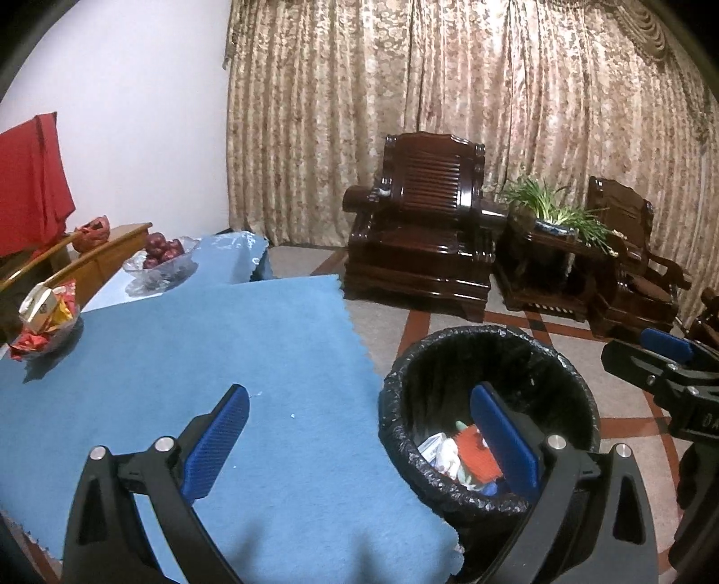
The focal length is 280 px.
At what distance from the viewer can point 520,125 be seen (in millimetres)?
1393

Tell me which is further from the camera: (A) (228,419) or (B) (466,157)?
(B) (466,157)

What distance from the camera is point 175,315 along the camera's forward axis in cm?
52.9

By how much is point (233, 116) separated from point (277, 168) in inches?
30.79

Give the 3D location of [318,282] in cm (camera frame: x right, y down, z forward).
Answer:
(-9.8, -5.3, 65.3)

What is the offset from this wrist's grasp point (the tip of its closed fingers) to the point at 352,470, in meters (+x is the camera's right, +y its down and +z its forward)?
(-0.008, 0.156, 0.146)

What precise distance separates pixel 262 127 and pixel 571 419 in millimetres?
2689

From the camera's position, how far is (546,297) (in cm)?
143.8

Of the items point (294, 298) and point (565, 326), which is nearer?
point (294, 298)

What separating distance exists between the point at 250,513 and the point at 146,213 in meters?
2.102

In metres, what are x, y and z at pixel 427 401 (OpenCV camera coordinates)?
(0.124, 0.175, 0.469)

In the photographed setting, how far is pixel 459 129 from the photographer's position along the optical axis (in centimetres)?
160.3

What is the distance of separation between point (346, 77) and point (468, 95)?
0.951m

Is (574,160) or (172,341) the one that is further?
(574,160)

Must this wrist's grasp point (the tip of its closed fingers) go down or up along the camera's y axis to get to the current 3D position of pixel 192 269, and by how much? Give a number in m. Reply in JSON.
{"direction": "up", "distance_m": 0.147}

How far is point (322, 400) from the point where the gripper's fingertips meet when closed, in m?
0.264

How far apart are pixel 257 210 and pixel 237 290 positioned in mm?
2054

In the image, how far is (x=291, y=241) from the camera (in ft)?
7.965

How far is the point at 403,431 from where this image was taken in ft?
0.969

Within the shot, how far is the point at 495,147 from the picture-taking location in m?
1.584

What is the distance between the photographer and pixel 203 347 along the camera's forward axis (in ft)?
1.479

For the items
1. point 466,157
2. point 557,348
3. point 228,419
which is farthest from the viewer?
point 466,157

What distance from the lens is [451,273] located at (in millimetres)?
1355

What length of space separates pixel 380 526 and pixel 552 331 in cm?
155.0

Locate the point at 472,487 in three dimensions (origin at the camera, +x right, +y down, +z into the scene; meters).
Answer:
(0.203, 0.327, 0.383)

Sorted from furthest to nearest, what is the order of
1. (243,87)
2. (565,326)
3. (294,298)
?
(243,87) > (565,326) > (294,298)

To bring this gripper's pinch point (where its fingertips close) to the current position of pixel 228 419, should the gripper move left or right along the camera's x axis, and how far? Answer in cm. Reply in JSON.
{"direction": "left", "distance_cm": 4.9}
